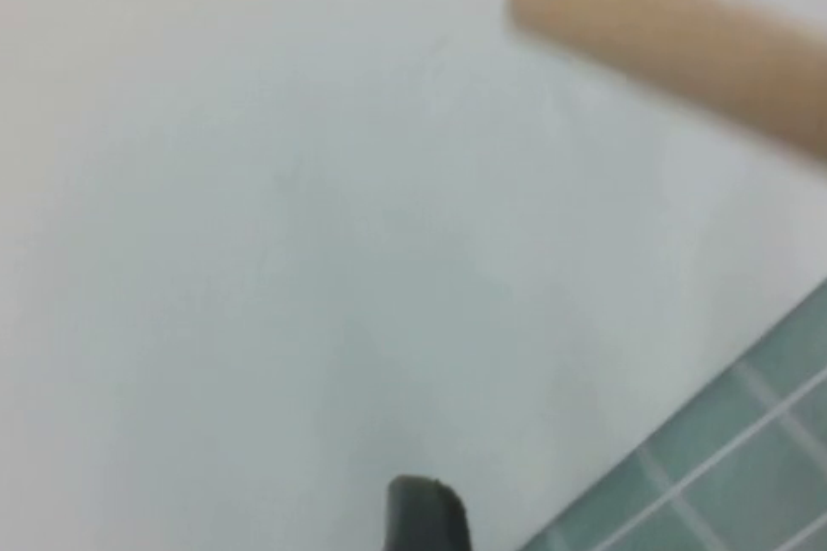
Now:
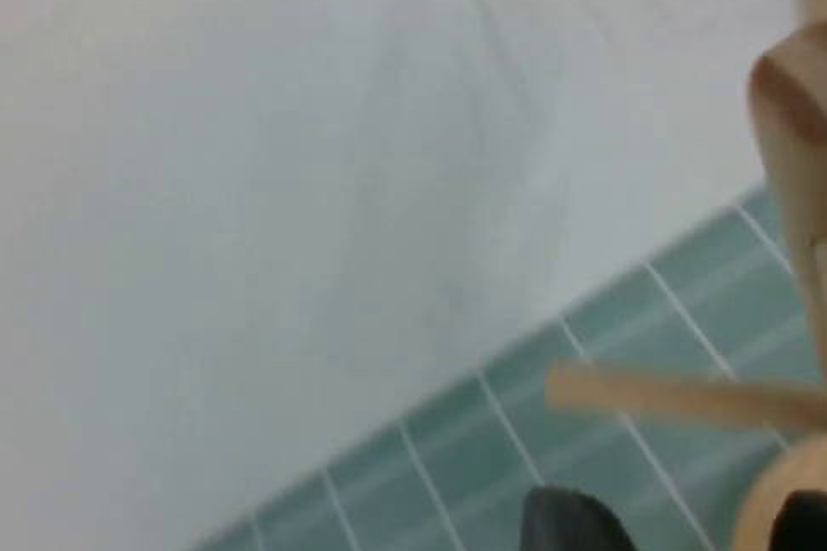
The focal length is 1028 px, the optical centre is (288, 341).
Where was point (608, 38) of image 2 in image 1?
out of view
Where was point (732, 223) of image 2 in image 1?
out of view
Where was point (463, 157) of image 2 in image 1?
[564, 155]
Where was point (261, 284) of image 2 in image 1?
[329, 367]
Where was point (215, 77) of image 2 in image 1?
[203, 117]
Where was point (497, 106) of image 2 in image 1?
[599, 78]
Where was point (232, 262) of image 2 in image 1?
[285, 347]
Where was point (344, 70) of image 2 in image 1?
[377, 73]
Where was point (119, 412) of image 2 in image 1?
[189, 549]
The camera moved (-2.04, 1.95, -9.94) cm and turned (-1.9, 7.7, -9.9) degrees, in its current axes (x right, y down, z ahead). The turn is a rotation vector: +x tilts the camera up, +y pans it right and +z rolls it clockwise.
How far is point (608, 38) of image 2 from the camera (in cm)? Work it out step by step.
In image 1: out of view, so can't triangulate
Depth ≈ 39.5 cm
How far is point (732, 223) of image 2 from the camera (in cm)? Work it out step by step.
In image 1: out of view, so can't triangulate
Depth ≈ 48.8 cm
